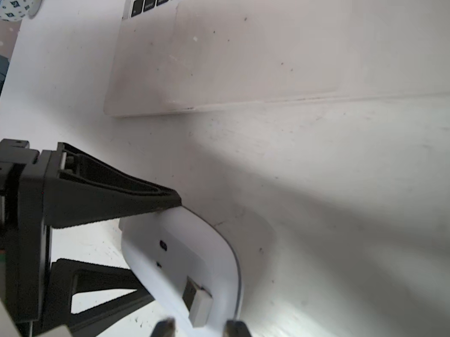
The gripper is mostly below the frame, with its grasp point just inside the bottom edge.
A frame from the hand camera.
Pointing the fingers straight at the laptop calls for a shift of 45 mm right and 92 mm up.
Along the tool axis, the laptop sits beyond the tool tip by 139 mm.
